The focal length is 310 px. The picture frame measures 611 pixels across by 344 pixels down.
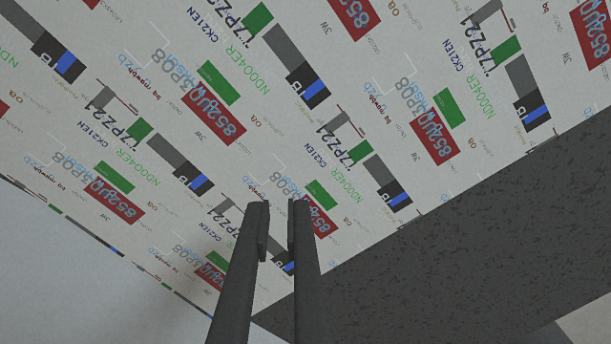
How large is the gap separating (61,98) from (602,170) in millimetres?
270

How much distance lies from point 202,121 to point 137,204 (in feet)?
0.20

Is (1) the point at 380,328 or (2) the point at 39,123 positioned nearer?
(2) the point at 39,123

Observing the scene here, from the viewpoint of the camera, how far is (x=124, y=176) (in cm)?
15.9

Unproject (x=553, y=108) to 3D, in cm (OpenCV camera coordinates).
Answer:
(11.7, -3.0, 14.7)

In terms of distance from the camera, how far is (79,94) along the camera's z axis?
0.456 ft

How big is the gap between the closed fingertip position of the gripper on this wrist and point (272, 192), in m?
0.03

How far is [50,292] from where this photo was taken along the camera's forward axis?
0.20 m

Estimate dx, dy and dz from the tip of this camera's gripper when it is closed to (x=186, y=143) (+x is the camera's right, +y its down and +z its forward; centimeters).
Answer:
(-4.6, -3.0, 1.2)

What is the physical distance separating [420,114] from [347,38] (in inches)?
1.95

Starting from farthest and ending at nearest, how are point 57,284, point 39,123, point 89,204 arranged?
point 57,284 → point 89,204 → point 39,123

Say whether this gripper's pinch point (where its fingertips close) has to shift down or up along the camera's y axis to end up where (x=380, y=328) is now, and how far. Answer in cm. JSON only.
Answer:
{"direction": "down", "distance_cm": 9.4}

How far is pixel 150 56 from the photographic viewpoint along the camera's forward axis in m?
0.13

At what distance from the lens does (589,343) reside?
1792mm

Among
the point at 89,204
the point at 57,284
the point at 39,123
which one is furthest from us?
the point at 57,284

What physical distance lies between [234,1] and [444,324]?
236 mm

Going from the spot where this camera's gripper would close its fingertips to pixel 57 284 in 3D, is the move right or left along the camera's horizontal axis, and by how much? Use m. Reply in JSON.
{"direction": "left", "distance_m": 0.142}

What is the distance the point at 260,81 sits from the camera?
138mm

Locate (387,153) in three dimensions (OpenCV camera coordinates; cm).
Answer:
(4.1, -0.9, 15.6)

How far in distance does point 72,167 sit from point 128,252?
0.189 feet

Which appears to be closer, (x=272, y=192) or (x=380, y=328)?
(x=272, y=192)

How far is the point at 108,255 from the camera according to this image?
7.22 inches

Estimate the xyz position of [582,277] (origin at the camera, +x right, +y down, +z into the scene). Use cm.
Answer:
(17.9, 6.8, 20.0)

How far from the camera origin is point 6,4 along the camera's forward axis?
0.401 ft

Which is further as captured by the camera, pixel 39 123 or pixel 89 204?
pixel 89 204

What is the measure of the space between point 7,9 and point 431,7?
0.557ft

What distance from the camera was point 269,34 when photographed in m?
0.13
